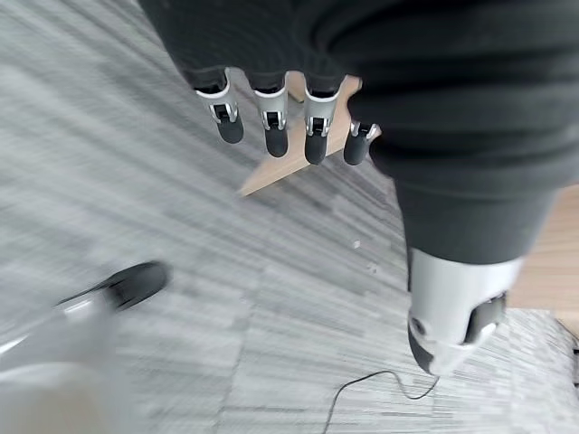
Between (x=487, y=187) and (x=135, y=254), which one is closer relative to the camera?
(x=487, y=187)

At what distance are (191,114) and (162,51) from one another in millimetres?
127

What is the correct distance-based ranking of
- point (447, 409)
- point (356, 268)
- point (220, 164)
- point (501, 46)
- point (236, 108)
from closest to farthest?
point (501, 46) → point (236, 108) → point (220, 164) → point (356, 268) → point (447, 409)

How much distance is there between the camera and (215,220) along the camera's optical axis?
1.966 feet

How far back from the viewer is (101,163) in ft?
1.572

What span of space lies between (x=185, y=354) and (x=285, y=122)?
516mm

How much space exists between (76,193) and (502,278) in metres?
0.564

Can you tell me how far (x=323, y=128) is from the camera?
169mm

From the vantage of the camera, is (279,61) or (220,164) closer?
(279,61)

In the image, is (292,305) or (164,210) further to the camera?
(292,305)

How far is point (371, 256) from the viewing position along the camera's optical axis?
0.928 metres

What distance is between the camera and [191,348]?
0.546m

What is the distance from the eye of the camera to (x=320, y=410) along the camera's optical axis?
0.731m

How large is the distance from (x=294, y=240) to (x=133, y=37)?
53.1 cm

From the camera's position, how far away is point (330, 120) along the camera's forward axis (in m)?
0.164

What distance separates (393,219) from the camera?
1033 millimetres

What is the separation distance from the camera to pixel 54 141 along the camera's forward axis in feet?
1.455

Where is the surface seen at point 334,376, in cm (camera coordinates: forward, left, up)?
(77.0, -10.4, -39.9)

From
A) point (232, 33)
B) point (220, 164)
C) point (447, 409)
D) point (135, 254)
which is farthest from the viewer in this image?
point (447, 409)

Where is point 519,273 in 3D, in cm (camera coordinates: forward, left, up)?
(94.6, -74.8, -14.4)

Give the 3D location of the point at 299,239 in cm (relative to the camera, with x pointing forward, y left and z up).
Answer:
(74.3, -1.0, -2.2)

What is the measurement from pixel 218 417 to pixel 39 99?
25.32 inches

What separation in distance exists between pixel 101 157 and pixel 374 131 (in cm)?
50.4
